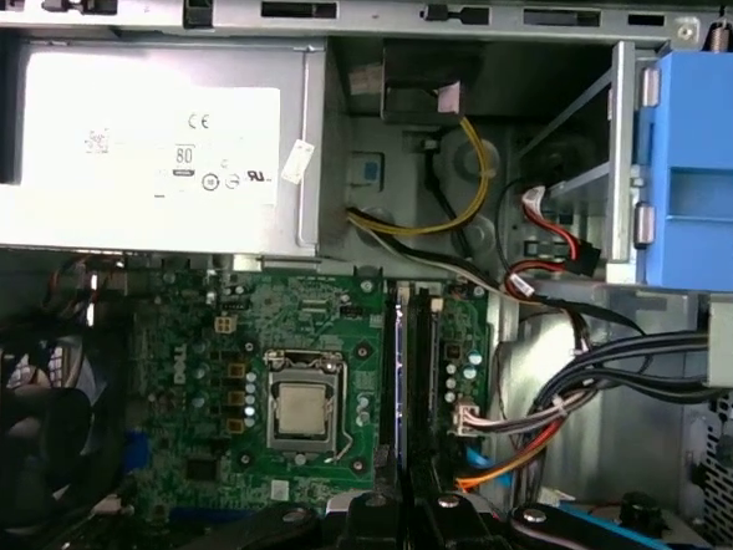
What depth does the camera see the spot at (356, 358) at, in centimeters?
32.4 cm
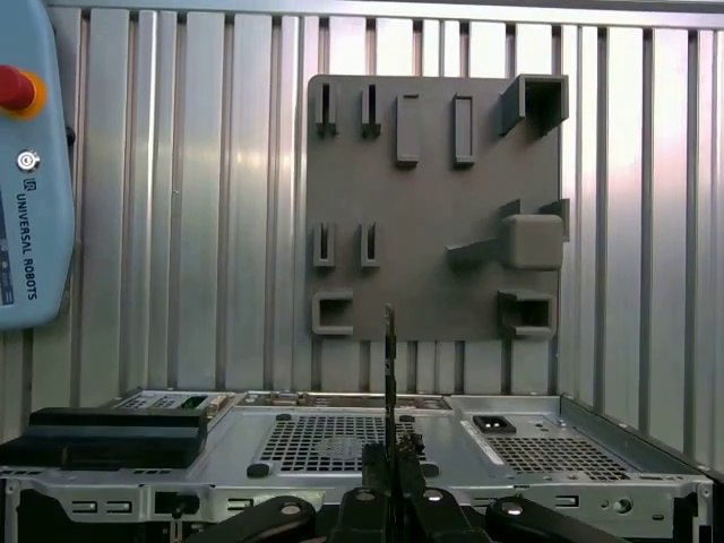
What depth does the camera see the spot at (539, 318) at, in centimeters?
34.1 cm
